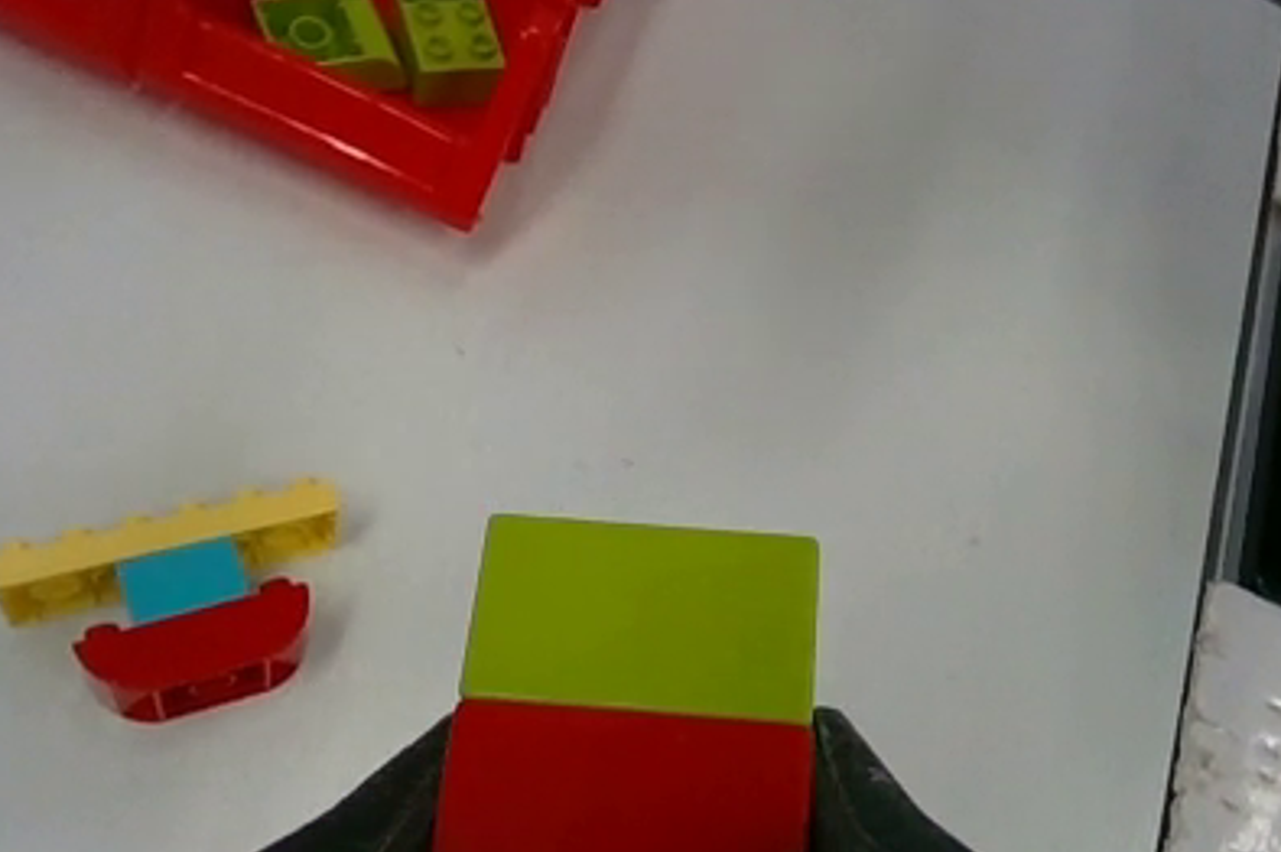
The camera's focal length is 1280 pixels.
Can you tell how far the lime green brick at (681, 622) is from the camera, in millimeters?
Approximately 113 mm.
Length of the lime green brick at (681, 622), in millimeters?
Somewhere around 30 mm.
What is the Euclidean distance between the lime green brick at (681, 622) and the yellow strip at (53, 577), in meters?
Somewhere around 0.284 m.
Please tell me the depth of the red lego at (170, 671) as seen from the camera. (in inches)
Close to 13.3 in.
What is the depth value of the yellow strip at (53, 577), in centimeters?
Depth: 34.1 cm.
